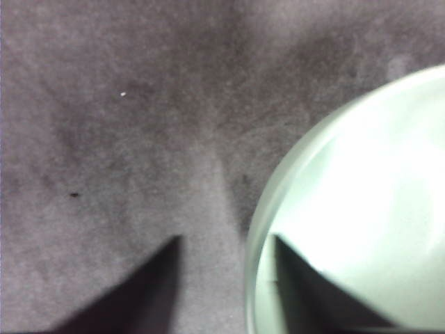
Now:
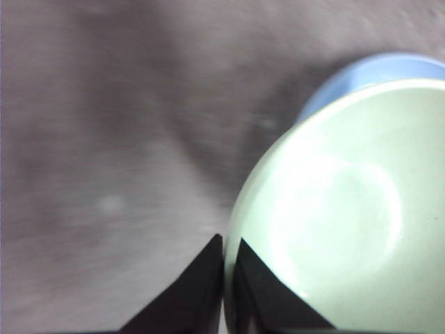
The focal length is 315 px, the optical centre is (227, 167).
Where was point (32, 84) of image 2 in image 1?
out of view
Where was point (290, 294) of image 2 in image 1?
on the gripper
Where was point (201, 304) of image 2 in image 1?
on the gripper
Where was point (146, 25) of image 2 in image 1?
out of view
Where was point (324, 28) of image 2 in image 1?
out of view
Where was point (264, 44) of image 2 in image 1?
out of view
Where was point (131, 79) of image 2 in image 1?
out of view
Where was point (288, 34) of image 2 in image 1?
out of view
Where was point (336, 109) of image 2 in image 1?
moved
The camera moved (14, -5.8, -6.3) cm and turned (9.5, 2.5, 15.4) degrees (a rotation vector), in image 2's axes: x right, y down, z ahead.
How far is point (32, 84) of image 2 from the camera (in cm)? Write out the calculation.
Match in image 1: out of view, so can't triangulate
Estimated depth ≈ 21.1 cm
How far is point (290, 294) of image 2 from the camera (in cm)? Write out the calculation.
Match in image 1: it moves with the camera, so can't triangulate
Estimated depth ≈ 8.0 cm
